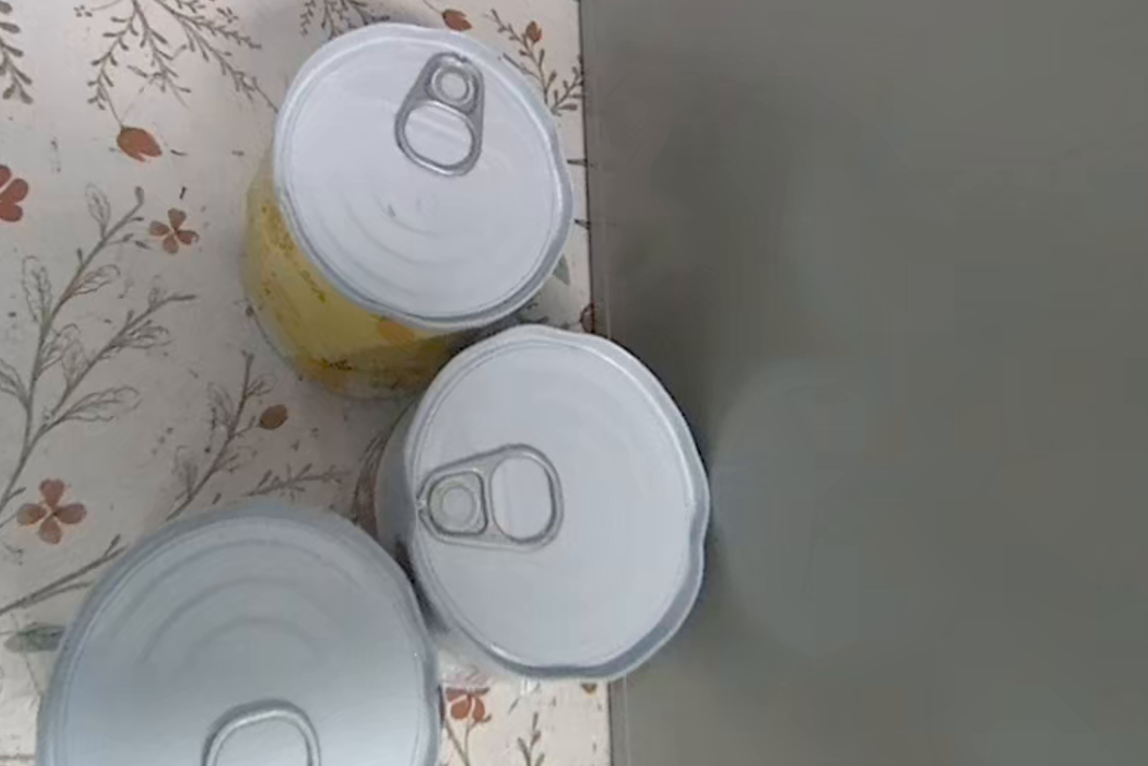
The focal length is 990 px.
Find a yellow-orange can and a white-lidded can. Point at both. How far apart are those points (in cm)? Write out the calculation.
Yellow-orange can: at (412, 191), depth ≈ 23.5 cm
White-lidded can: at (538, 478), depth ≈ 22.3 cm
Difference across the image ≈ 6.8 cm
Depth difference = 23.5 − 22.3 = 1.2 cm
Total distance = √(difference across the image² + depth difference²) = √(6.8² + 1.2²) = 6.9 cm
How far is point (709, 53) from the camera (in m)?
0.261
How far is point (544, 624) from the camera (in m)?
0.213
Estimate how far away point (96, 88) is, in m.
0.279
